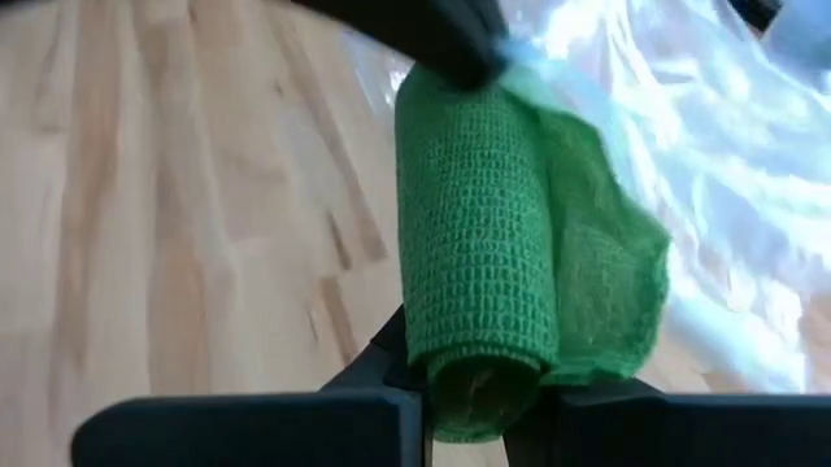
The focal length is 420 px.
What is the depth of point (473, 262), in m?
0.072
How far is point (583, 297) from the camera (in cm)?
7.3
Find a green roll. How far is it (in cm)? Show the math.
Pixel: (535, 251)
Edge pixels: (401, 255), (668, 246)
Span in the image = sqrt((668 - 401)**2 + (255 - 246)**2) = 267 px
Actual span ~ 4.8 cm
Depth = focal length * actual span / span in the image = 420 * 4.8 / 267 = 7.6 cm
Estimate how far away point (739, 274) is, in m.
0.261
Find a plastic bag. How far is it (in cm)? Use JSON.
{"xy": [714, 123], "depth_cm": 32.2}
